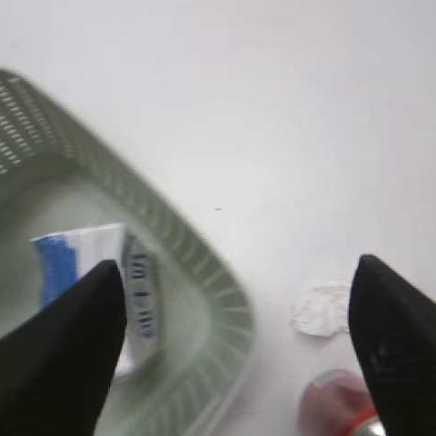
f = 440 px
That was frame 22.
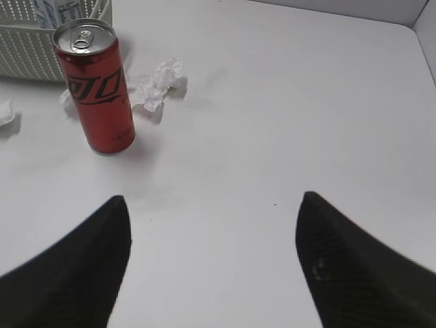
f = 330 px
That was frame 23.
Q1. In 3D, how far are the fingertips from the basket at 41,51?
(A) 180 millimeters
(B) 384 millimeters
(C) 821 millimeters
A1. (B) 384 millimeters

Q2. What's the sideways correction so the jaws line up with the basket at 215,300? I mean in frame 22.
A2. left by 16 millimeters

